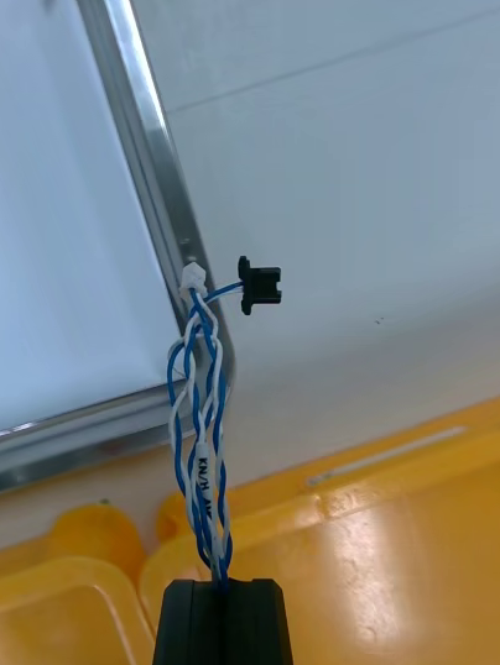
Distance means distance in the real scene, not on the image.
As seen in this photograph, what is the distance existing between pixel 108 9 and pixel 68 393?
18.3cm

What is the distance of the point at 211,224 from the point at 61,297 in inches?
3.46

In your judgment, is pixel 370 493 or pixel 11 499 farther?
pixel 11 499

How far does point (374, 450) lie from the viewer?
28.5 cm

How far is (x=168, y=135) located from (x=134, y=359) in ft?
0.373

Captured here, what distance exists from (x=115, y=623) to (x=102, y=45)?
27.3 centimetres

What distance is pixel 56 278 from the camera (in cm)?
25.1

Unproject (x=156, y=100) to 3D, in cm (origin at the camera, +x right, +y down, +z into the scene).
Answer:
(-4.2, -10.4, 22.2)

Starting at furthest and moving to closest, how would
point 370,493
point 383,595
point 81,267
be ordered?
1. point 383,595
2. point 81,267
3. point 370,493

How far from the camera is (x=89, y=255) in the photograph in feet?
0.828

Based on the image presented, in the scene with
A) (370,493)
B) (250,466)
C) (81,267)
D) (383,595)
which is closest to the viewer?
(370,493)

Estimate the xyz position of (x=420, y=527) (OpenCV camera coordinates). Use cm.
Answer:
(10.6, 12.2, 30.4)

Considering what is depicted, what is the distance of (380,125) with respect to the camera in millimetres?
270

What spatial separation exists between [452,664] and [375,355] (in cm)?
22.1

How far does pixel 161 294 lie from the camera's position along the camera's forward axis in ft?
0.853

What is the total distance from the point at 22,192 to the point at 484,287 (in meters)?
0.260

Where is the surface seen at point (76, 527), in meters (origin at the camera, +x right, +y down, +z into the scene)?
(-0.096, 0.108, 0.260)

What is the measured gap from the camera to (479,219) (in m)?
0.286

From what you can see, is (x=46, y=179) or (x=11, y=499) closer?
(x=46, y=179)

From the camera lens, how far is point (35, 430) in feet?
0.840

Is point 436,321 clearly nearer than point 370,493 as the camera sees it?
No

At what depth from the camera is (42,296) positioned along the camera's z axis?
0.251 metres

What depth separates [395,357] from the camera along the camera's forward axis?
0.289m
